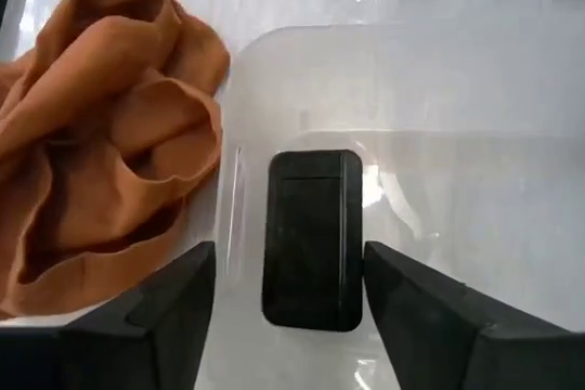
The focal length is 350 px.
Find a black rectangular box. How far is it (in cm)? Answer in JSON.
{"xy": [312, 238], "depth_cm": 11.2}
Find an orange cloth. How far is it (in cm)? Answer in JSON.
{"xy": [76, 163], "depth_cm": 18.7}
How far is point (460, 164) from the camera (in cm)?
19.4
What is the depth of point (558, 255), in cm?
17.6
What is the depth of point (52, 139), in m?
0.179
